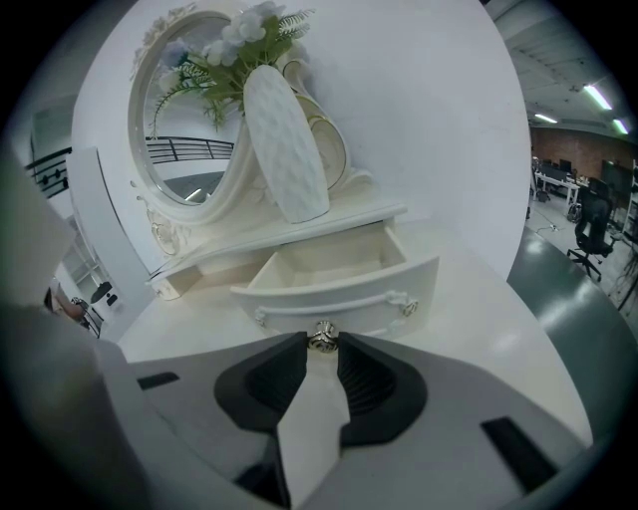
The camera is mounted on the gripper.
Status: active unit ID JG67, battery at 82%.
What distance separates the spot at (254,271) from the vase at (283,148)?
Around 10.4 in.
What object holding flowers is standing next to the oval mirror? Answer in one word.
Vase
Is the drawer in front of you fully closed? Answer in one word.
No
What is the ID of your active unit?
JG67
depth from camera for the vase at (283,148)
Approximately 5.2 in.
What depth would a depth sensor at the camera report for the spot at (415,135)?
Maybe 7.9 in.
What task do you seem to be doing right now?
I seem to be placing a ring into, or taking it from, the open drawer of a white dresser.
Report the depth value at the spot at (347,127).
The depth is 8.5 in.
